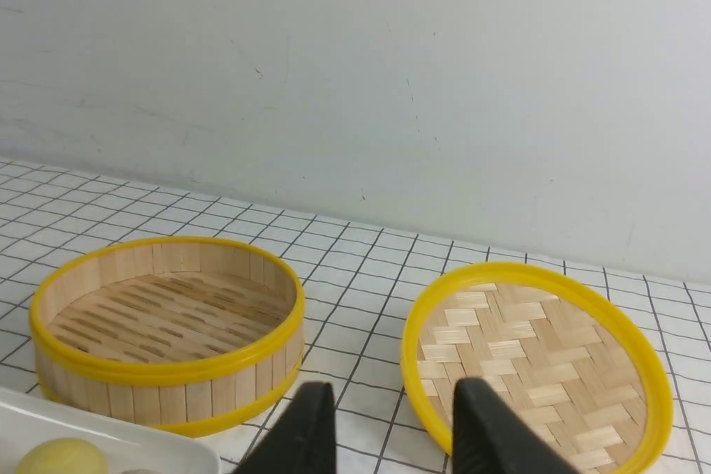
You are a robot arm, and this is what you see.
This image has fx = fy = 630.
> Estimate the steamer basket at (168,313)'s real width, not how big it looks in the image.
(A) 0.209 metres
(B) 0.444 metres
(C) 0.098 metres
(A) 0.209 metres
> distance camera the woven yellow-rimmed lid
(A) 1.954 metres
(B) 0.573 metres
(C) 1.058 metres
(B) 0.573 metres
